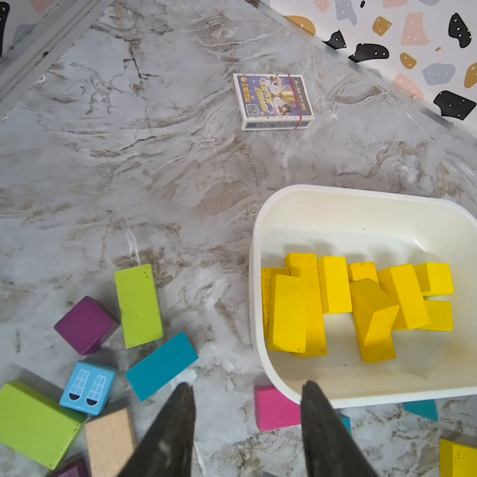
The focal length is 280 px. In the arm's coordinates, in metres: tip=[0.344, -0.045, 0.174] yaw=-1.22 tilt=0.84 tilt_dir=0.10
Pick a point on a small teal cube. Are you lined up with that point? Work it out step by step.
Small teal cube: at (85, 394)
Where the gripper would land if lowered vertically: (199, 364)
Offset right in the image: about -0.081 m
Offset up in the image: about -0.016 m
Image right, in the arm's axes = (cos(yaw), sin(yaw)) = (cos(-1.22), sin(-1.22)) = (0.344, -0.939)
Image up, in the arm's axes = (-sin(yaw), cos(yaw)) = (0.939, 0.344)
Move = offset right * image right + offset up * image up = -0.081 * (0.344, -0.939) + (-0.016) * (0.939, 0.344) = (-0.043, 0.071) m
Goal = tip + move = (0.344, -0.045) + (-0.043, 0.071) = (0.301, 0.026) m
Length of the move = sqrt((-0.043)^2 + 0.071^2) = 0.083 m
Lined up (within 0.02 m)? 0.083 >= 0.02, so no
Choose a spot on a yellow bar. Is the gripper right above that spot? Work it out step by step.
Yellow bar: at (302, 262)
Where the gripper would land if lowered vertically: (199, 364)
Offset right in the image: about 0.091 m
Offset up in the image: about 0.084 m
Image right, in the arm's axes = (cos(yaw), sin(yaw)) = (cos(-1.22), sin(-1.22)) = (0.344, -0.939)
Image up, in the arm's axes = (-sin(yaw), cos(yaw)) = (0.939, 0.344)
Move = offset right * image right + offset up * image up = 0.091 * (0.344, -0.939) + 0.084 * (0.939, 0.344) = (0.110, -0.057) m
Goal = tip + move = (0.344, -0.045) + (0.110, -0.057) = (0.454, -0.102) m
Length of the move = sqrt(0.110^2 + (-0.057)^2) = 0.124 m
Lined up (within 0.02 m)? 0.124 >= 0.02, so no
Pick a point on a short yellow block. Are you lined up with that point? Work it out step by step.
Short yellow block: at (435, 281)
Where the gripper would land if lowered vertically: (199, 364)
Offset right in the image: about 0.228 m
Offset up in the image: about 0.070 m
Image right, in the arm's axes = (cos(yaw), sin(yaw)) = (cos(-1.22), sin(-1.22)) = (0.344, -0.939)
Image up, in the arm's axes = (-sin(yaw), cos(yaw)) = (0.939, 0.344)
Move = offset right * image right + offset up * image up = 0.228 * (0.344, -0.939) + 0.070 * (0.939, 0.344) = (0.144, -0.190) m
Goal = tip + move = (0.344, -0.045) + (0.144, -0.190) = (0.488, -0.235) m
Length of the move = sqrt(0.144^2 + (-0.190)^2) = 0.238 m
Lined up (within 0.02 m)? 0.238 >= 0.02, so no
